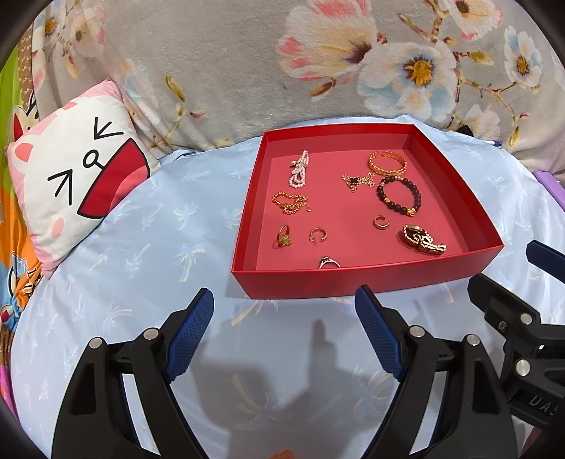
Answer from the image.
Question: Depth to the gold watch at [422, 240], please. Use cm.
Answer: approx. 18.1cm

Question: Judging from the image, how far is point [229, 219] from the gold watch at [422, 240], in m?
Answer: approx. 0.220m

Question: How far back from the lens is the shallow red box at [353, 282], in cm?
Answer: approx. 15.2cm

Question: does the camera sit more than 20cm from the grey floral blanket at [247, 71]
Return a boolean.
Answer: true

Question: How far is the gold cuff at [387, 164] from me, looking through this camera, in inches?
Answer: approx. 11.1in

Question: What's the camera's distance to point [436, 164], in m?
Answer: approx. 0.228m

